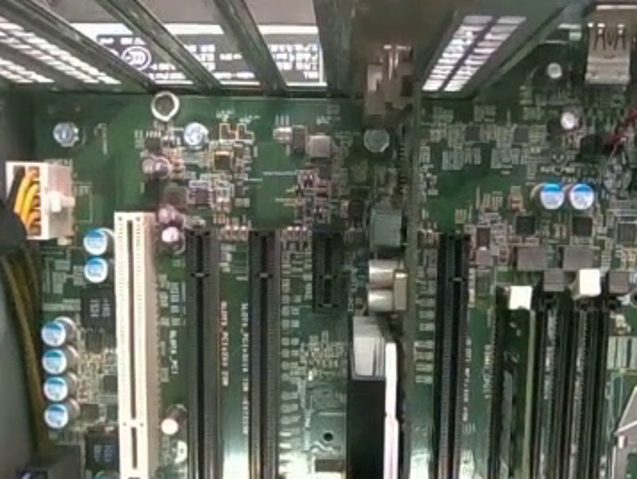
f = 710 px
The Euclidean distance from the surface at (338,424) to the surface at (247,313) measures 4.8 centimeters.
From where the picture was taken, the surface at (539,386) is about 22.9 centimeters away.
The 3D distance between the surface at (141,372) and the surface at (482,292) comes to 11.4 centimeters.
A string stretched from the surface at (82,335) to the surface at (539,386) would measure 15.4 centimeters.
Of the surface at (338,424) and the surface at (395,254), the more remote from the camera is the surface at (338,424).
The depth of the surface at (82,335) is 23.7 centimeters.
